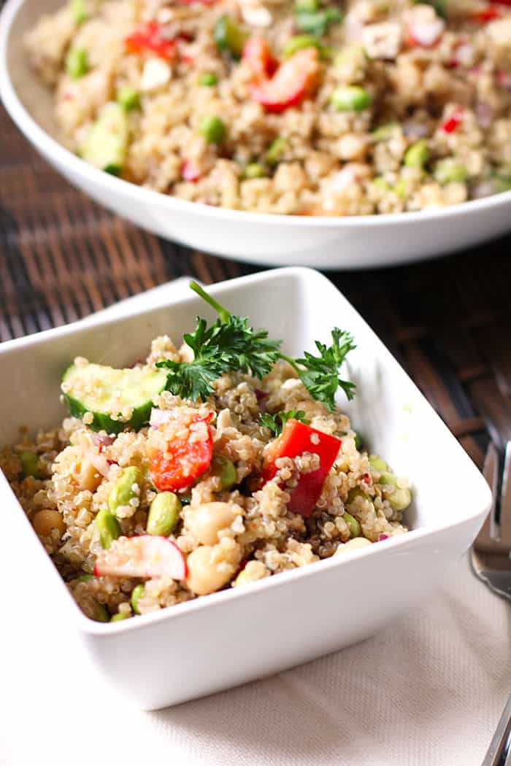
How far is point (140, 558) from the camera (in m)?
0.649
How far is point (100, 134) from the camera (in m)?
0.875
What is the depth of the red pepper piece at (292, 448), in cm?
66.9
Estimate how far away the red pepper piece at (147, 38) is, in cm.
90.1
